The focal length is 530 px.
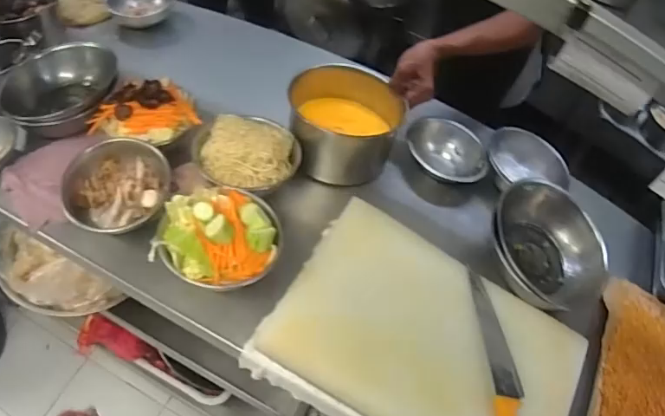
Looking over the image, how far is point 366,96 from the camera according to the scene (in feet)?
2.989

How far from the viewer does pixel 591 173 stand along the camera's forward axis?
1778mm

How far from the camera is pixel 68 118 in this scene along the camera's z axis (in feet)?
2.769

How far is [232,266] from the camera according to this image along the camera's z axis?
27.55 inches

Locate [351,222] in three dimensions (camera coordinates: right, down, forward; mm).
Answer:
(28, 21, 795)

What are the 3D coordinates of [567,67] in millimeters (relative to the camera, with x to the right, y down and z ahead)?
(193, -123, 396)

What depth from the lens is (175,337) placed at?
3.279 ft

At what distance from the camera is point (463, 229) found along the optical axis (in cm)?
90.8

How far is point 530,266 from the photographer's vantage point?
2.754 ft

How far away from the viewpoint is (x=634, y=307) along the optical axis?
84.8 centimetres

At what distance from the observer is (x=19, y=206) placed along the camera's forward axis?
0.762m

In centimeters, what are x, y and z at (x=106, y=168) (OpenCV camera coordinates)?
(-34.8, -7.3, 78.1)

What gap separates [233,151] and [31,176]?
13.66 inches
